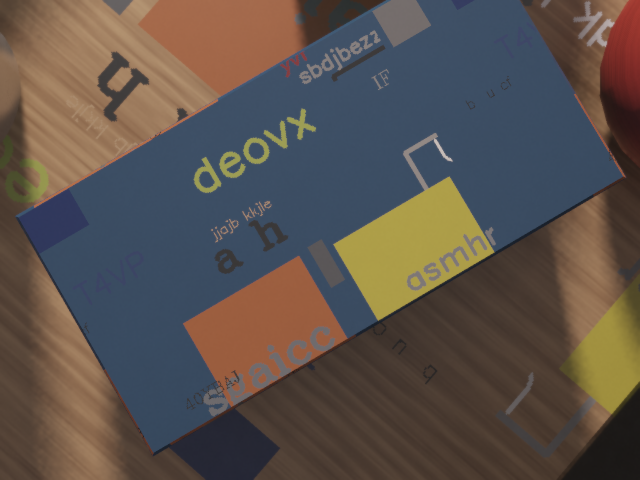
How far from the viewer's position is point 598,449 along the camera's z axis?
1.499 feet

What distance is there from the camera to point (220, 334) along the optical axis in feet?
0.652

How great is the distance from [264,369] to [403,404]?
0.088 meters

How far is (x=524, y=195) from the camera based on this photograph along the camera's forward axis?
200 mm

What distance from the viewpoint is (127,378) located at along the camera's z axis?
0.198 metres

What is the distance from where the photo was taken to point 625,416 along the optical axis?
458 mm

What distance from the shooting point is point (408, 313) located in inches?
10.76

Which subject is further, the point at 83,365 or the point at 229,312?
the point at 83,365

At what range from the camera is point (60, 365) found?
0.273 metres

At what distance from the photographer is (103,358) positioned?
0.651 feet

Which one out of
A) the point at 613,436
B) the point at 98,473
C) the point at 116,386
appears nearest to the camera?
the point at 116,386

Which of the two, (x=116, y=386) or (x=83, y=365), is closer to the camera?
(x=116, y=386)

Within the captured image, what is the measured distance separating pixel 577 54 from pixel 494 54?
0.292 feet

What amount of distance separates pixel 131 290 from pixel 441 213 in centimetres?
7.7

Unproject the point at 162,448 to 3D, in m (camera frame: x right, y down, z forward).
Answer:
(-0.038, 0.050, 0.198)

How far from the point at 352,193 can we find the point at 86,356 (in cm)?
12.3

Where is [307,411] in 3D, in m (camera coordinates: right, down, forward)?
(-0.004, 0.057, 0.272)
